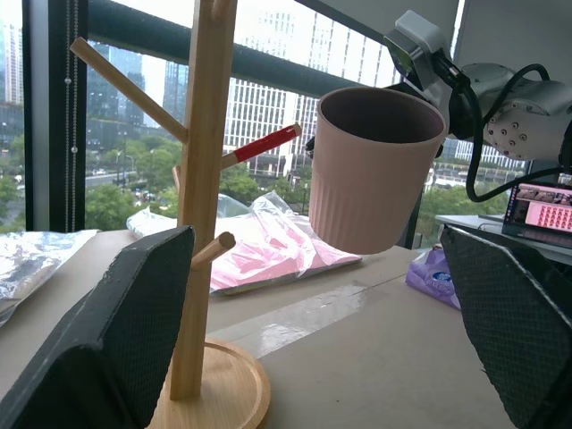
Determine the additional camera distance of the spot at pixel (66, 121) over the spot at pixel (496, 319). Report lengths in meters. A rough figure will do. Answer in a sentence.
Along the optical axis, the spot at pixel (66, 121) is offset behind the spot at pixel (496, 319) by 0.59 m.
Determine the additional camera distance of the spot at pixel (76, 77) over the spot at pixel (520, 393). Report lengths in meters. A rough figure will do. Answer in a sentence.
Along the optical axis, the spot at pixel (76, 77) is offset behind the spot at pixel (520, 393) by 0.58 m.
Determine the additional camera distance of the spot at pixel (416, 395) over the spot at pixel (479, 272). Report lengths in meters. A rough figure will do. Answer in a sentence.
Along the optical axis, the spot at pixel (416, 395) is offset behind the spot at pixel (479, 272) by 0.21 m.
